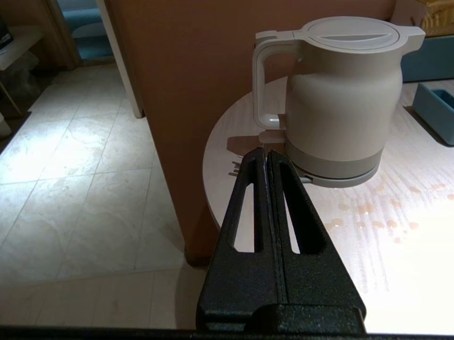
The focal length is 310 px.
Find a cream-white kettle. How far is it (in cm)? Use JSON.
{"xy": [344, 84], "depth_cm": 36.1}
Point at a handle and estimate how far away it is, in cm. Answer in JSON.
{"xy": [274, 41], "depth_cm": 37.9}
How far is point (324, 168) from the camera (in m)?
0.44
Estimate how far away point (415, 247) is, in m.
0.37
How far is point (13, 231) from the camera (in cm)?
144.3
